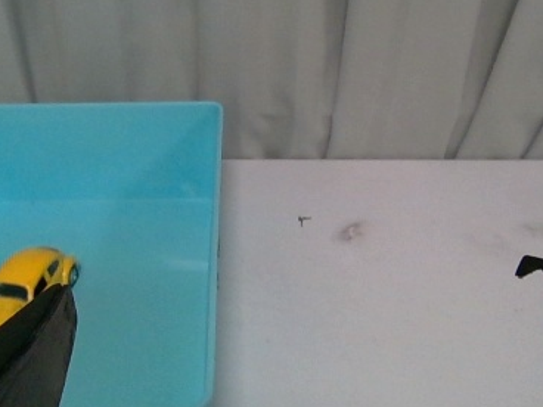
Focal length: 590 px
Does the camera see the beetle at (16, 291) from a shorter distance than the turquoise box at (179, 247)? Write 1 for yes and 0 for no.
1
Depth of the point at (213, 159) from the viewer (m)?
Estimated at 0.506m.
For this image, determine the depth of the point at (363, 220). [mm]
Somewhere near 556mm.
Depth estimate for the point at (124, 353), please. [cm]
I'd estimate 41.0cm.
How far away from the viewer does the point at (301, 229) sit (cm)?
Its depth is about 54.2cm.
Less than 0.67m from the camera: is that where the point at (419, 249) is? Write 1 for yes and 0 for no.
1
